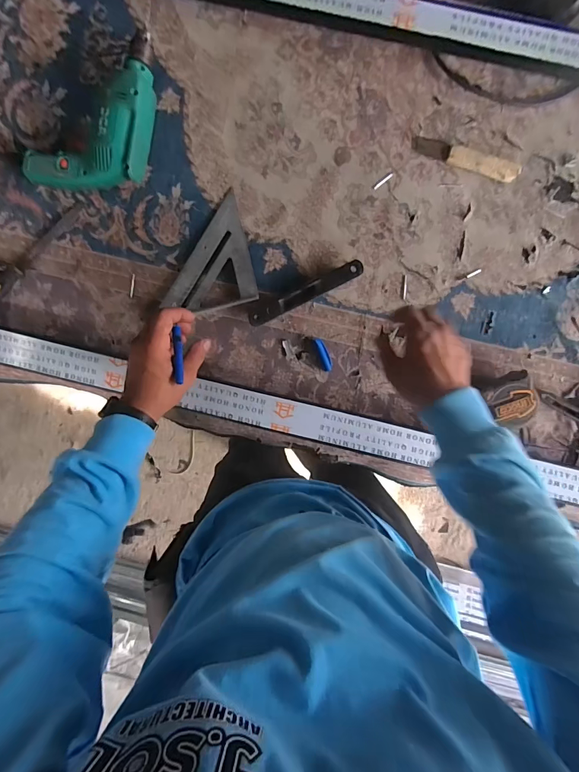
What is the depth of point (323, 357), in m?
0.589
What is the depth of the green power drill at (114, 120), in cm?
56.5
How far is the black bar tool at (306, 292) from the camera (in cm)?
58.9
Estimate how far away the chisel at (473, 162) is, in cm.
57.4
